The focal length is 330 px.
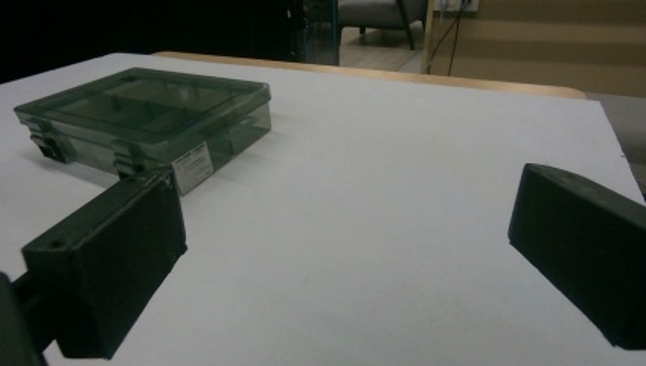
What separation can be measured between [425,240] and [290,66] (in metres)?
0.48

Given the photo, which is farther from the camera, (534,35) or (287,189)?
(534,35)

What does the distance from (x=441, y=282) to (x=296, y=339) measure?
8.1cm

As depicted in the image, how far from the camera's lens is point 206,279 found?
18.8 centimetres

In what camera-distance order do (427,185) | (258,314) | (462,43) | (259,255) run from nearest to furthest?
(258,314)
(259,255)
(427,185)
(462,43)

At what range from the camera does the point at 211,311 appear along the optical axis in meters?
0.17

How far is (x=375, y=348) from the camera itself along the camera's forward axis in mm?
150

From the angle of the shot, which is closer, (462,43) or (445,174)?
(445,174)

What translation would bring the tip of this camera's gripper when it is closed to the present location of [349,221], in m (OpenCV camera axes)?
(0.009, 0.020, 0.109)

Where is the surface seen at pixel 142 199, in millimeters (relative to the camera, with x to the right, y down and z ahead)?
(-39, 4, 72)

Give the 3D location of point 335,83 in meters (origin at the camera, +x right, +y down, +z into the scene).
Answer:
(0.018, -0.135, 0.448)

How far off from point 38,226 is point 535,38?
1580mm

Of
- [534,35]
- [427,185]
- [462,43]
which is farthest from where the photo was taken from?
[462,43]

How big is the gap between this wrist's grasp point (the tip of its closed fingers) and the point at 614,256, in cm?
6.9

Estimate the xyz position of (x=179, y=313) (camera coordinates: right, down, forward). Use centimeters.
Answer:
(-7.4, 6.8, 17.1)

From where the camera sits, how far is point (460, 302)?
16.6cm

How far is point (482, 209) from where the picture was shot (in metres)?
0.22

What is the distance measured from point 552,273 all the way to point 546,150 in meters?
0.25

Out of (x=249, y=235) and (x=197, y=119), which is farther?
(x=197, y=119)

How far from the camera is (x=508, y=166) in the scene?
10.36 inches

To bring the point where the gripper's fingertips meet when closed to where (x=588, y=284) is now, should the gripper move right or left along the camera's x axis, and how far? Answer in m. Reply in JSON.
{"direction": "right", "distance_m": 0.045}

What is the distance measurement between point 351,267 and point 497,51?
4.893 ft

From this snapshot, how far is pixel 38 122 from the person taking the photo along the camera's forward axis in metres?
0.28

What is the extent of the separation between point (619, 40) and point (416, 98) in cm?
127.8

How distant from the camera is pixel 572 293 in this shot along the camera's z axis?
71 millimetres

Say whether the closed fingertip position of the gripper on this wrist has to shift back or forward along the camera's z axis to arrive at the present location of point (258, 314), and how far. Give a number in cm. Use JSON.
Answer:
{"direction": "forward", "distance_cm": 5.5}

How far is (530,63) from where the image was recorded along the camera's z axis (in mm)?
1324
